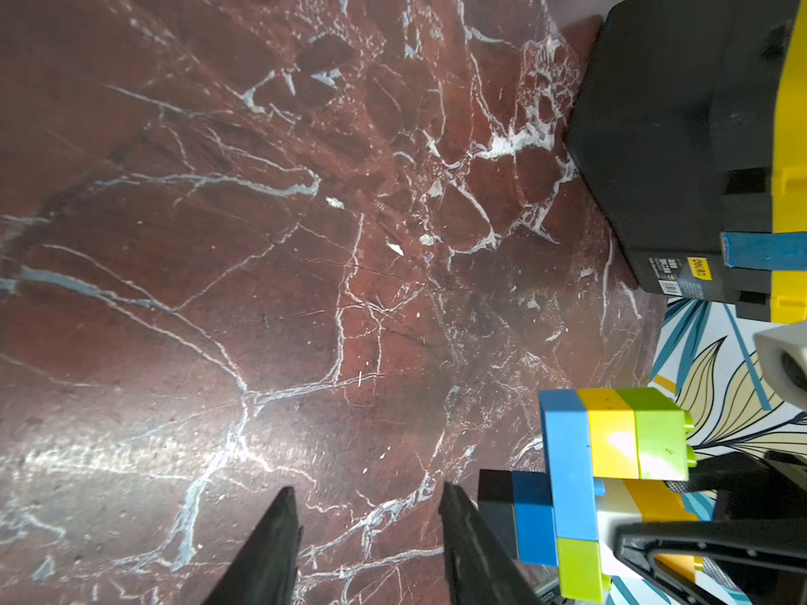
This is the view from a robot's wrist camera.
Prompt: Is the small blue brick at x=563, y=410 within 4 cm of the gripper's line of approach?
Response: no

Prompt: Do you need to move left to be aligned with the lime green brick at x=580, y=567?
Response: no

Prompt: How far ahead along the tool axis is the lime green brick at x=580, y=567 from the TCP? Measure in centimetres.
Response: 3.6 cm

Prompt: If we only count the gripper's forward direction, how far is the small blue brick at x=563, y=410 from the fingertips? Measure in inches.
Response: 2.7 in

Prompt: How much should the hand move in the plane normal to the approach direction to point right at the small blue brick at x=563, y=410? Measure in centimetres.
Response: 9.7 cm right and 3.3 cm down

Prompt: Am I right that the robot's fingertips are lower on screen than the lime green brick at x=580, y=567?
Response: no

